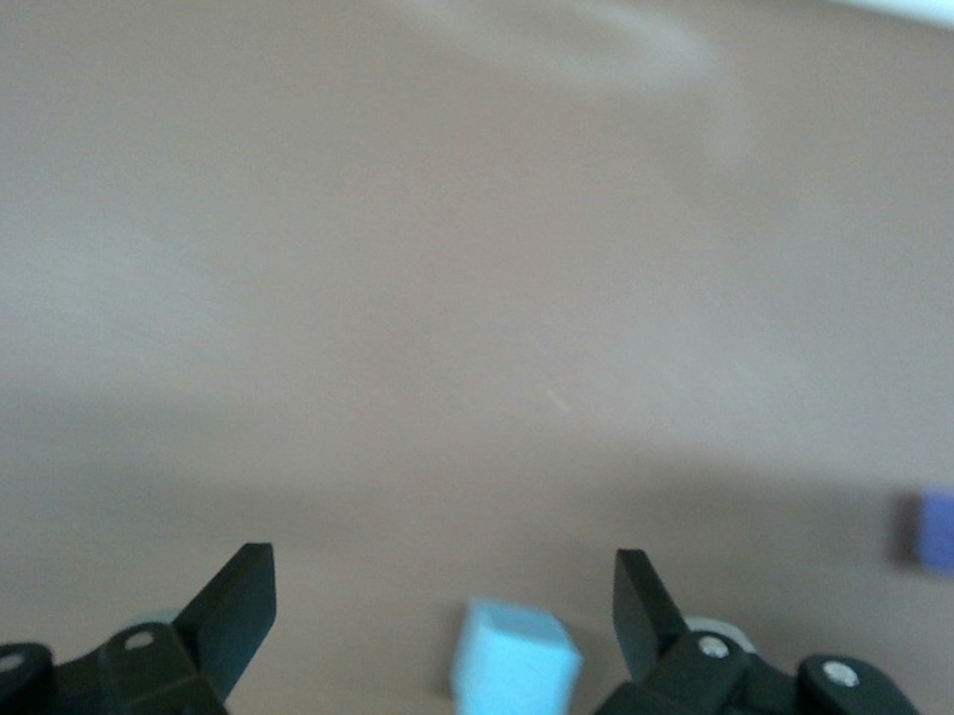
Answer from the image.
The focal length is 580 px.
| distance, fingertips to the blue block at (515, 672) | 250 mm |
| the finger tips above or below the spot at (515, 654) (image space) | above |
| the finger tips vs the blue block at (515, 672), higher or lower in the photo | higher |
